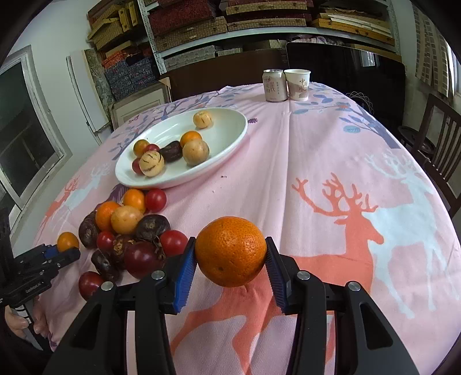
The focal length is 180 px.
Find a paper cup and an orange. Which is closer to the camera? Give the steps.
Paper cup: at (298, 83), depth ≈ 36.9 cm
Orange: at (230, 250), depth ≈ 9.5 cm
Compare the depths: 9.5 < 36.9
Answer: orange
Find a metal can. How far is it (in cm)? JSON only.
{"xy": [274, 84], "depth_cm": 39.2}
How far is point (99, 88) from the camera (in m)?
1.049
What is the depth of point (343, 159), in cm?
21.1
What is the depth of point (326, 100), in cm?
36.9
